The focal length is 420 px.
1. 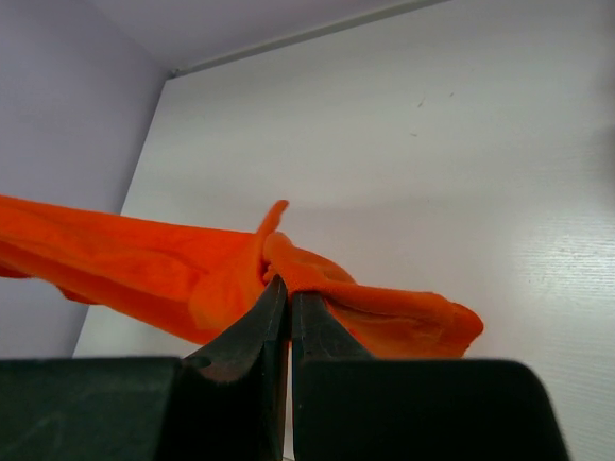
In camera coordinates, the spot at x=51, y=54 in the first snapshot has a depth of 32.2 inches.
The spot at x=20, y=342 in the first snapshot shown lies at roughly 30.4 inches from the camera.
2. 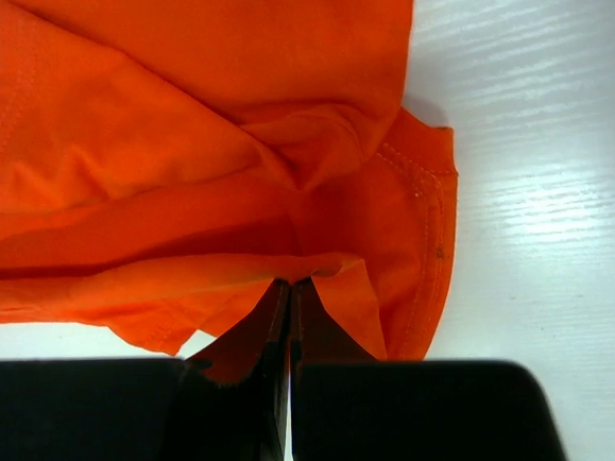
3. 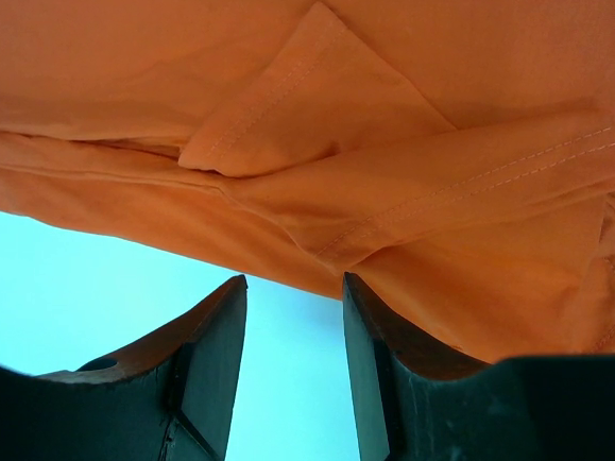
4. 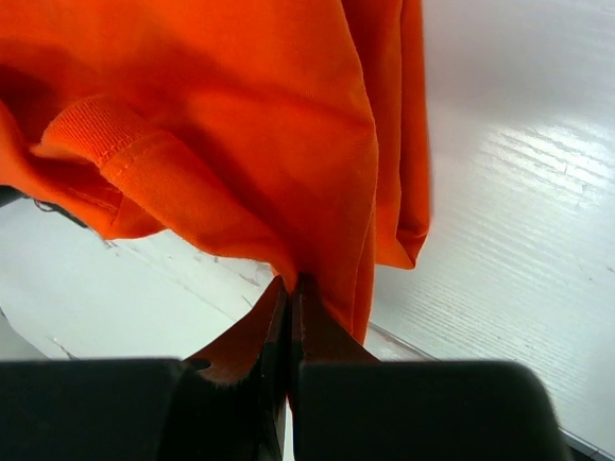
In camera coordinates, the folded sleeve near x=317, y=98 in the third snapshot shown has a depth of 8.7 inches.
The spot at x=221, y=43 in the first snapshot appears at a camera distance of 36.3 inches.
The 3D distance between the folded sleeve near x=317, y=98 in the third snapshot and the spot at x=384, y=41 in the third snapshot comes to 1.7 inches.
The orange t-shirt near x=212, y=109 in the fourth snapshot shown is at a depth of 6.5 inches.
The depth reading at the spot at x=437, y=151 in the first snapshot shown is 22.5 inches.
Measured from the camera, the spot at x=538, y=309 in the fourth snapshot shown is 8.4 inches away.
